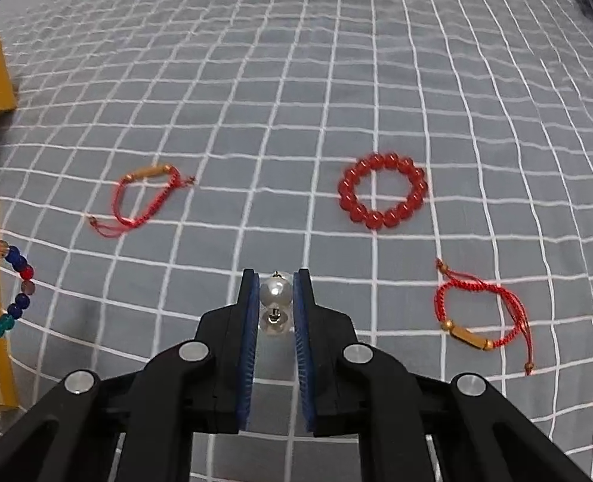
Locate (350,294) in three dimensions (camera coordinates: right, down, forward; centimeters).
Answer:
(3.7, 3.7, 24.9)

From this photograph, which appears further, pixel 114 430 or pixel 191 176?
pixel 191 176

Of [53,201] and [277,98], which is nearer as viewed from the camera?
[53,201]

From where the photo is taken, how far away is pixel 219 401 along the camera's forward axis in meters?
0.070

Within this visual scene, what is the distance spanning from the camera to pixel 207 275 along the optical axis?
0.843 ft

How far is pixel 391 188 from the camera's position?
11.43 inches

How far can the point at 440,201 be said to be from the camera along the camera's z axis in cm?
28.1

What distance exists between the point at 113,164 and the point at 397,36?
1.201 feet

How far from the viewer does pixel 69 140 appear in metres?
0.327

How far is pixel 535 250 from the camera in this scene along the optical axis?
0.833ft

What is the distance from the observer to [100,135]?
0.330 m

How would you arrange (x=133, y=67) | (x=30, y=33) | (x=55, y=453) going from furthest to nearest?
(x=30, y=33), (x=133, y=67), (x=55, y=453)

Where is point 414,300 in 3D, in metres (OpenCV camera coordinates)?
(0.082, 0.043, 0.245)

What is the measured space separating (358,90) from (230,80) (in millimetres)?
137

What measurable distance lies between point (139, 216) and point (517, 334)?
0.308 metres

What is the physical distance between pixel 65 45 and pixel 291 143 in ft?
1.440

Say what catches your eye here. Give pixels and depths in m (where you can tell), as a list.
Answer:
- gold tube (148,172): 0.301 m
- red bead bracelet (383,190)

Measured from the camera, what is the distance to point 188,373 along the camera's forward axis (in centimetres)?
7.3
